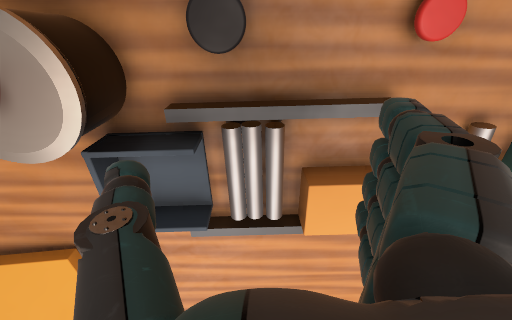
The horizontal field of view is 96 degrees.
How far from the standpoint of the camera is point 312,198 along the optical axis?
0.307 m

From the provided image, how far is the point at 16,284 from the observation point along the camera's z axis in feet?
1.351

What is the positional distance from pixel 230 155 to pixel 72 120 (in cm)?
16.5

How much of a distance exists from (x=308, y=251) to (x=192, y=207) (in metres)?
0.231

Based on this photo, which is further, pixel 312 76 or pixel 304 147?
pixel 304 147

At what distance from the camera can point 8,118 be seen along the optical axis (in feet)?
0.645

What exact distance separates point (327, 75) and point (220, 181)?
209mm

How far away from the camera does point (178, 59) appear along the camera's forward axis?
10.63 inches

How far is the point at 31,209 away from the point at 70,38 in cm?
31.7

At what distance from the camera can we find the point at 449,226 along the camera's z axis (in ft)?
0.161

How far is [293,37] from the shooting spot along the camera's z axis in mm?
261

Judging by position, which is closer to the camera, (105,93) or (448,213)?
(448,213)

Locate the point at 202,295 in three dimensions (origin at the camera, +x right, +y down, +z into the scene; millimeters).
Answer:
(-114, 288, 488)

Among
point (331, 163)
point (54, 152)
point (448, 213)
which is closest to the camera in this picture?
point (448, 213)

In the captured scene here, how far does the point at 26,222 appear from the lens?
1.263 feet

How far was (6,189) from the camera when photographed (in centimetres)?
35.3

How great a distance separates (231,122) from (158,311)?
0.829ft

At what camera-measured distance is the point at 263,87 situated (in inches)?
11.28

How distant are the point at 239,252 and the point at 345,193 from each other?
23.2cm

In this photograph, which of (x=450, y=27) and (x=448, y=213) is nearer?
(x=448, y=213)

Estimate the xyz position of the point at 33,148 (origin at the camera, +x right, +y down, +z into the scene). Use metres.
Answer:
(-0.205, -0.011, 0.211)

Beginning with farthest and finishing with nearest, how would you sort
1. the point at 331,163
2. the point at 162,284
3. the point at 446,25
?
the point at 331,163 → the point at 446,25 → the point at 162,284

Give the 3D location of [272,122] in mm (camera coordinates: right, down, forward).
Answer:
(22, -50, 306)
